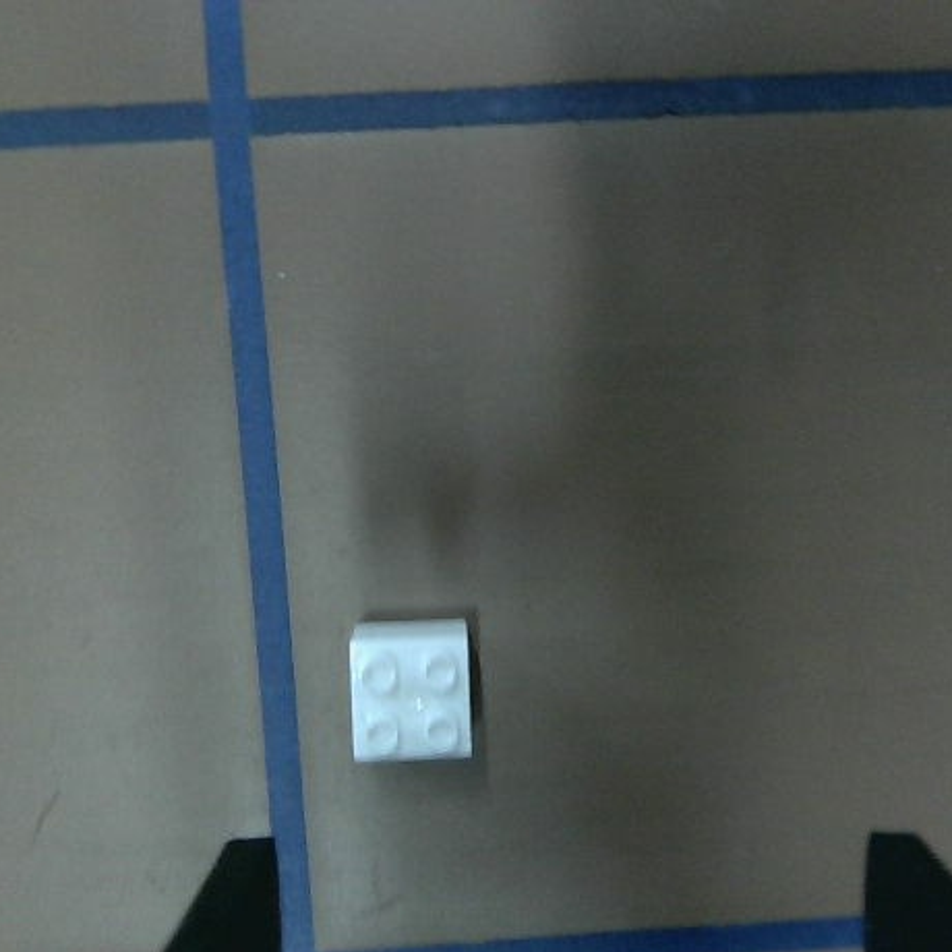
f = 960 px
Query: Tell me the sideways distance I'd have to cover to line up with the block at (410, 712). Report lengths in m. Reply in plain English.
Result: Laterally, the block at (410, 712) lies away from the gripper tips by 0.038 m left.
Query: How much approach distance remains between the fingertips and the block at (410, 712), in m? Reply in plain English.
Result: The forward offset of the block at (410, 712) from the gripper's fingertips along the gripper's pointing direction is 0.100 m.
